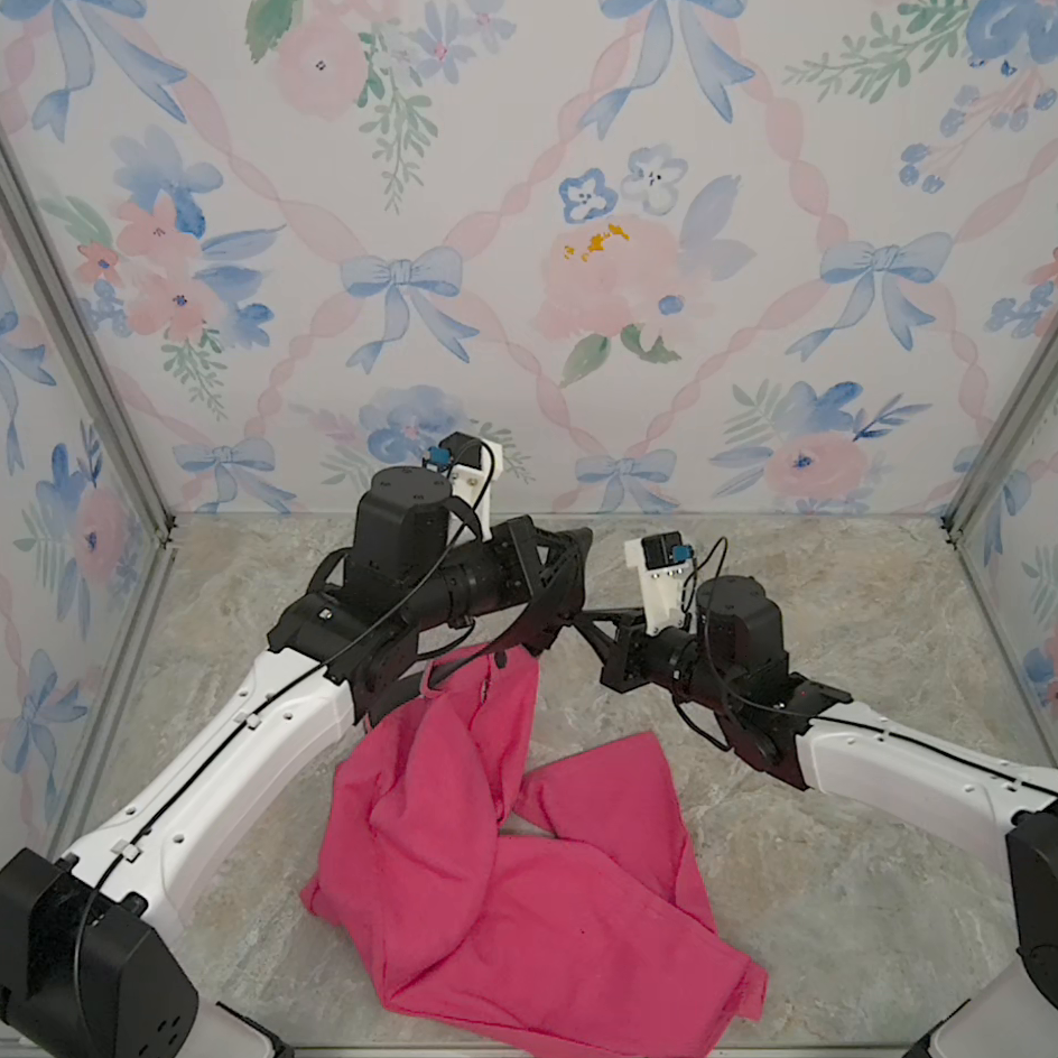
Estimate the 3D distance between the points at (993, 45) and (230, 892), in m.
1.137
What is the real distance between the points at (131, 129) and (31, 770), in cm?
69.9
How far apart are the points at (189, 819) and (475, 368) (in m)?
0.757
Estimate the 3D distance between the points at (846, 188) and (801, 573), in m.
0.490
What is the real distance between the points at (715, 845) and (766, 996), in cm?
16.2
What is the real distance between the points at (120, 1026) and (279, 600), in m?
0.764
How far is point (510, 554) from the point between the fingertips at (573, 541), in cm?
10.7
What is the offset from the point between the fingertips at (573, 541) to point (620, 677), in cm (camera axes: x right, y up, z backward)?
4.6, -12.3, -3.2
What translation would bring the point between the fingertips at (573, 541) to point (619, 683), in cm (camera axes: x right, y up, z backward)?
4.5, -12.8, -3.1
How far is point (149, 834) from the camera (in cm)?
44.9
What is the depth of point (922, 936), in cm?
86.2
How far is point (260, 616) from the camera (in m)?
1.128
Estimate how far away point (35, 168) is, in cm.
88.1
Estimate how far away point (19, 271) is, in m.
0.928
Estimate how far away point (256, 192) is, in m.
0.908
